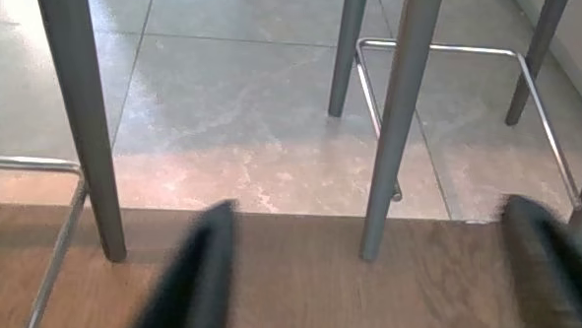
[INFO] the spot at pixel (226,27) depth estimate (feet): 5
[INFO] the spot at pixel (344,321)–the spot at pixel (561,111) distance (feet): 3
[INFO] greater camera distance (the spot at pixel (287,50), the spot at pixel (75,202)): spot at pixel (287,50)
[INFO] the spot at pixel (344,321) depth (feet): 3
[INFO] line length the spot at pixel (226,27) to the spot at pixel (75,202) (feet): 3
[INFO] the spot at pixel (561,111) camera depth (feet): 5
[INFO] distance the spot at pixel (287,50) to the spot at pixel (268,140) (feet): 1
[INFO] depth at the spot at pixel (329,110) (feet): 4
